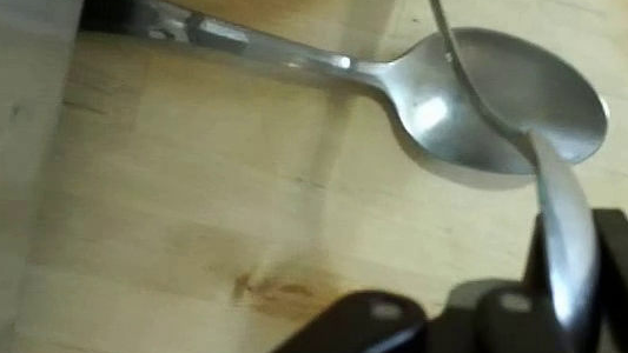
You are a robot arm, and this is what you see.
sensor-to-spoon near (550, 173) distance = 6.8in
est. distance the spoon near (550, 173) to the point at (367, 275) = 4.6in
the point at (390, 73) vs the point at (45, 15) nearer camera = the point at (45, 15)
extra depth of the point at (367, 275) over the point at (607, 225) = 5.0in
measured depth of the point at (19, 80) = 7.0in
